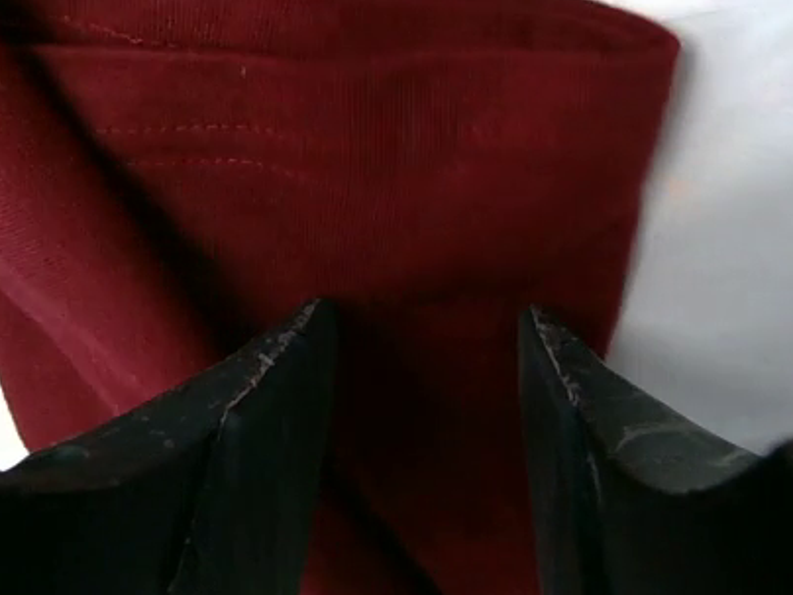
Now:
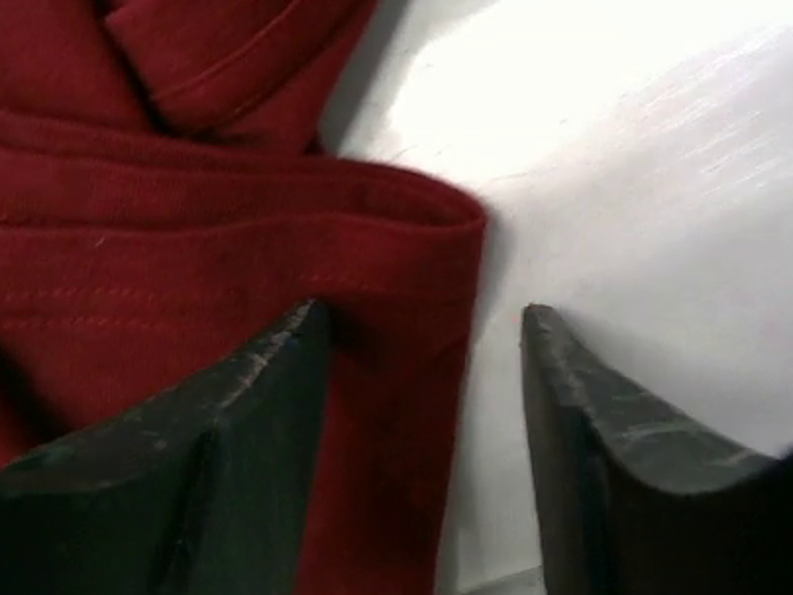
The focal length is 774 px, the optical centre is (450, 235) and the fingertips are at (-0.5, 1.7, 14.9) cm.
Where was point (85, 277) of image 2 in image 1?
[226, 113]
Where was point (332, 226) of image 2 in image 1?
[495, 67]
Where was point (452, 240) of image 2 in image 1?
[629, 88]
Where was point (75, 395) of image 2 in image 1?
[222, 241]
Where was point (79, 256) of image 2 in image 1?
[220, 89]
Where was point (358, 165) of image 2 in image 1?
out of view
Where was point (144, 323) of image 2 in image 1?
[288, 168]
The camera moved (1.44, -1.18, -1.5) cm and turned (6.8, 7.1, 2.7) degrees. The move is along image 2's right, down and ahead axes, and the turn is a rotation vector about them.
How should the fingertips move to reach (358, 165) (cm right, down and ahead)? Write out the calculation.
Match in image 1: out of view, so can't triangulate
Depth by eye ≈ 13.7 cm
Right of the camera = (x − centre x) × depth ÷ focal length = (358 − 450) × 13.7 ÷ 774 = -1.6 cm
Down from the camera = (y − centre y) × depth ÷ focal length = (165 − 235) × 13.7 ÷ 774 = -1.2 cm
Offset = (right, down, depth) − fingertips = (-1.6, -1.2, 13.7) − (-0.5, 1.7, 14.9) = (-1.1, -2.9, -1.2) cm
Between the fingers? no
